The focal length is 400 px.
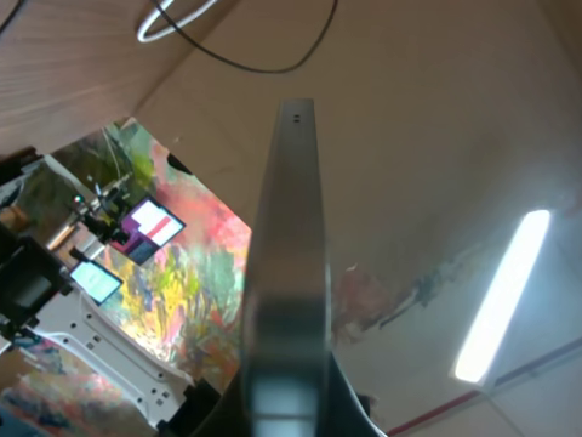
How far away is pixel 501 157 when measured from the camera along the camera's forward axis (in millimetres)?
852

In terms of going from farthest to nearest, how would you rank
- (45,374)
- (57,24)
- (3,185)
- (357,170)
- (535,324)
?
1. (45,374)
2. (535,324)
3. (357,170)
4. (3,185)
5. (57,24)

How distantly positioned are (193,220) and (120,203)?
1.535ft

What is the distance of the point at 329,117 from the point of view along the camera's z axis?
853 mm

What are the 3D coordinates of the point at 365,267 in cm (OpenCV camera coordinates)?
(19.5, 12.8, 102.7)

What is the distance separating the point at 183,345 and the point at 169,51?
281.5cm

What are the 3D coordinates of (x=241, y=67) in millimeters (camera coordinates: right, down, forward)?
(-103, -317, 826)

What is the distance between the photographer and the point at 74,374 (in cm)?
276.9

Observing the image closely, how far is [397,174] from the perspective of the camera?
2.945 ft

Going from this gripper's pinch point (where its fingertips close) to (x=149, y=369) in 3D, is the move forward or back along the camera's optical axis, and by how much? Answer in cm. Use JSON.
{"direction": "forward", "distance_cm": 37.4}

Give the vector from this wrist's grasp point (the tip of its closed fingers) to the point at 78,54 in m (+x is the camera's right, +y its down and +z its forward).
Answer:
(-0.218, -0.203, 0.306)

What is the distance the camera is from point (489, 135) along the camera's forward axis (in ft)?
2.737

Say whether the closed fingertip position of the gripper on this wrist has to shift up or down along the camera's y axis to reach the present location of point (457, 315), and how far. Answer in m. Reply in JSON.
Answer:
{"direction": "down", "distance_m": 0.515}

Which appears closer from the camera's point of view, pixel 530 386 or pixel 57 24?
pixel 57 24

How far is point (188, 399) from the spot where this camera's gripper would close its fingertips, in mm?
440

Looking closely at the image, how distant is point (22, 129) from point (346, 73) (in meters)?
0.587

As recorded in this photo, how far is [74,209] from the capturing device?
1.936 metres

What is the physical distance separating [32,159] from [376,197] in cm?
68.2

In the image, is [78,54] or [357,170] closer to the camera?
[78,54]

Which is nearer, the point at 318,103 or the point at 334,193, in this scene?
the point at 318,103

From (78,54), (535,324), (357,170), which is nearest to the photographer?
(78,54)

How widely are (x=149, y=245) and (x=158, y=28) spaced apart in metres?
2.269

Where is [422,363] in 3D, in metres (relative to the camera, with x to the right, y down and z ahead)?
(0.802, 0.883, 2.379)

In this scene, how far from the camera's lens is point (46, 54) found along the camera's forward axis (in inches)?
13.79

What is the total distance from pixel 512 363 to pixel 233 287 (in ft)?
5.995

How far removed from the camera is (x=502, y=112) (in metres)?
0.809

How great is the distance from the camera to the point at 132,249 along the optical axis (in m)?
2.615
